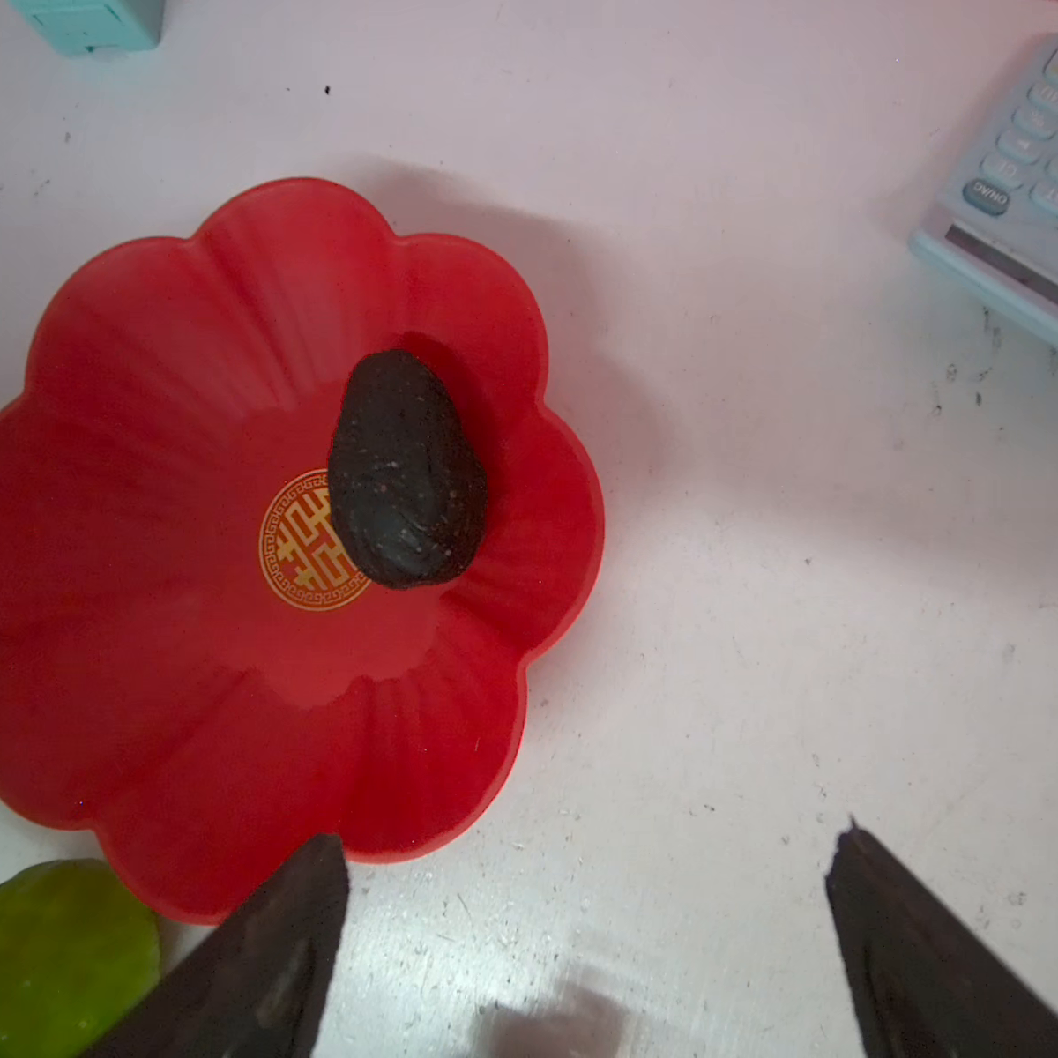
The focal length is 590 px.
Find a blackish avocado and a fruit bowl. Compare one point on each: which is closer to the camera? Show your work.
Blackish avocado: at (407, 479), depth ≈ 21.4 cm
Fruit bowl: at (219, 703), depth ≈ 25.4 cm
Comparison: 21.4 < 25.4
Closer: blackish avocado
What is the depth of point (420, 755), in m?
0.224
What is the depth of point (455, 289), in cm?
24.0
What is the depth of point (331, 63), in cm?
30.9
